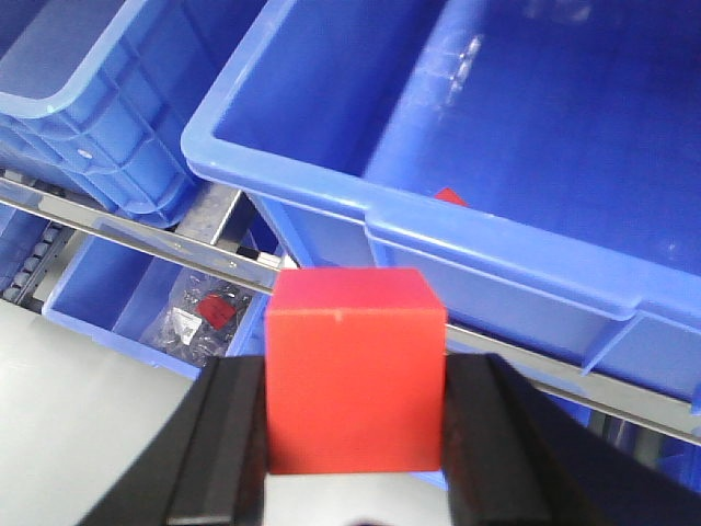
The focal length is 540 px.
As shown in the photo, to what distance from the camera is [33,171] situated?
501 millimetres

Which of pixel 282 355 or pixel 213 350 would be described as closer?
pixel 282 355

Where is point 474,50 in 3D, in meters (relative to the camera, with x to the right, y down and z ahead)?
(0.118, -0.184, 0.515)

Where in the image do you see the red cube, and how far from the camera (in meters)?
(353,341), 0.100 meters

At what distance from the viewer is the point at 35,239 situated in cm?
123.0

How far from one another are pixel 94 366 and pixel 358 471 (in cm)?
132.1

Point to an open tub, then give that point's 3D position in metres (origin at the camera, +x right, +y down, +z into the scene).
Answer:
[493,264], at (0.063, 0.009, 0.237)

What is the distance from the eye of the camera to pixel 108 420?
3.937 feet

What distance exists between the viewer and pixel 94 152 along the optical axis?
15.11 inches

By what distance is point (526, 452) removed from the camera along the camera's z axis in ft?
0.277

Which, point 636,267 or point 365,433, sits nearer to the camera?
point 365,433

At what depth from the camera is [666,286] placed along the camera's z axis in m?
0.220

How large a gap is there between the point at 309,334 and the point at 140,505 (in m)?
0.038

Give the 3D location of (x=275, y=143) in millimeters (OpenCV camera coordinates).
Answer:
(-49, -68, 361)

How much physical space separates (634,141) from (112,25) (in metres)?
0.400

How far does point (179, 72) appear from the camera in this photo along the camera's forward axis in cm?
42.2

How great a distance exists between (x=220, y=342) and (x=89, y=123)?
0.700 meters

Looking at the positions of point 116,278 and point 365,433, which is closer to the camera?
point 365,433

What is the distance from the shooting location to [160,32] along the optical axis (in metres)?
0.393
